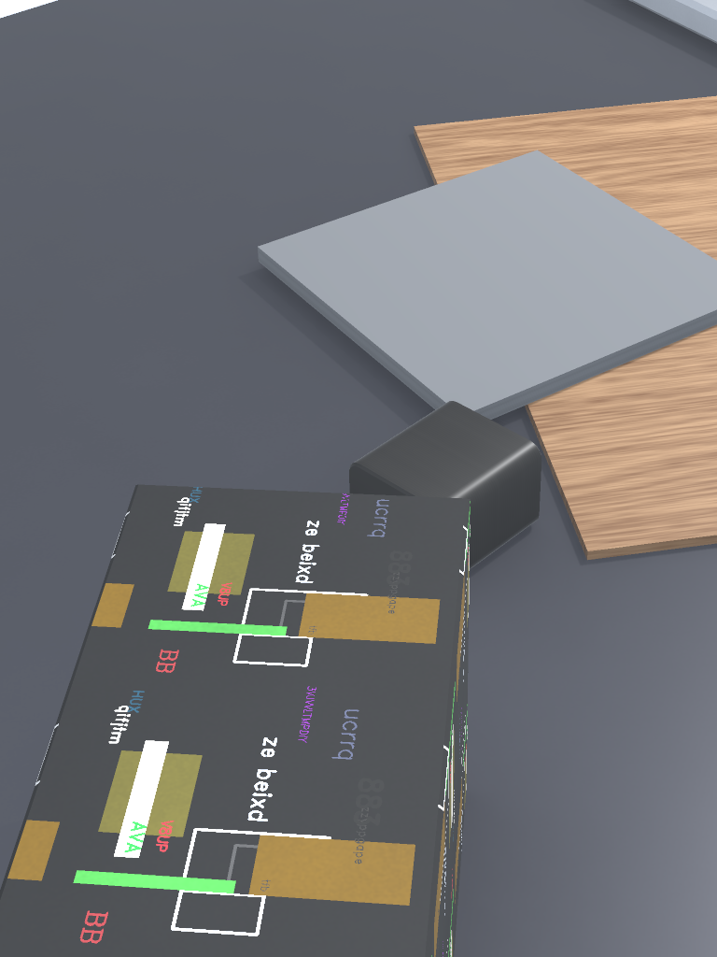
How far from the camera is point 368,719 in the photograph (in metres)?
0.262

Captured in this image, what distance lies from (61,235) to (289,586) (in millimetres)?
283

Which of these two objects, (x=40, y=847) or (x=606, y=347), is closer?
(x=40, y=847)

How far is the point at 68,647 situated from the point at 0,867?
0.064 meters

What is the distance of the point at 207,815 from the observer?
24.8cm

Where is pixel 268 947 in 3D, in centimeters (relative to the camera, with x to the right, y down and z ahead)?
(-1.2, 6.4, 22.9)

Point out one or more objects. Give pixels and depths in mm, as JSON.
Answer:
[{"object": "tile", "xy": [500, 284], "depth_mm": 493}]

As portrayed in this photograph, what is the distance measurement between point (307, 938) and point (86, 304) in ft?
1.013

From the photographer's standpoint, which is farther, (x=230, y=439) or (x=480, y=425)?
(x=230, y=439)

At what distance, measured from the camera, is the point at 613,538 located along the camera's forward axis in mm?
410

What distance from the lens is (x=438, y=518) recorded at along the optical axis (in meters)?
0.300

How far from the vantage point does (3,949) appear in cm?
23.0

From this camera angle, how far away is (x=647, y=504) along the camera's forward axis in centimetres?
42.0

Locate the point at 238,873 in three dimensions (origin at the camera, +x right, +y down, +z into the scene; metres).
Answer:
(-0.017, 0.056, 0.239)

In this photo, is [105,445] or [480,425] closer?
[480,425]

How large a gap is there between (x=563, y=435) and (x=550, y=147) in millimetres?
163

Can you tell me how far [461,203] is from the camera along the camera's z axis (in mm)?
532

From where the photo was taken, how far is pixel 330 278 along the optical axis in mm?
499
